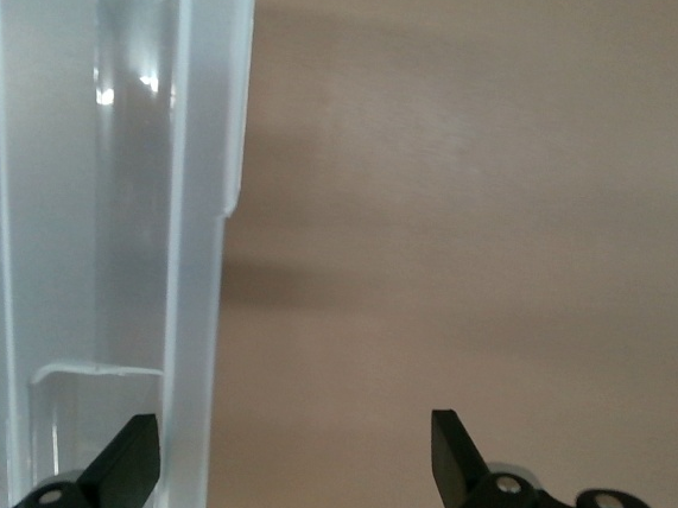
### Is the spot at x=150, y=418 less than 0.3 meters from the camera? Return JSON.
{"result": true}

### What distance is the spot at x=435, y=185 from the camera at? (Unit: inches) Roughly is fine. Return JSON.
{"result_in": 12}

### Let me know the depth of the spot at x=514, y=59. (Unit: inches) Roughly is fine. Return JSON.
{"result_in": 11}

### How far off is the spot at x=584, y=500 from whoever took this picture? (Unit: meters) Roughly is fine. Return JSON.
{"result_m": 0.10}

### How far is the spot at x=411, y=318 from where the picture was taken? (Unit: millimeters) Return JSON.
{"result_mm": 323}

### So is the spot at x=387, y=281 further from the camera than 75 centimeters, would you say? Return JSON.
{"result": false}

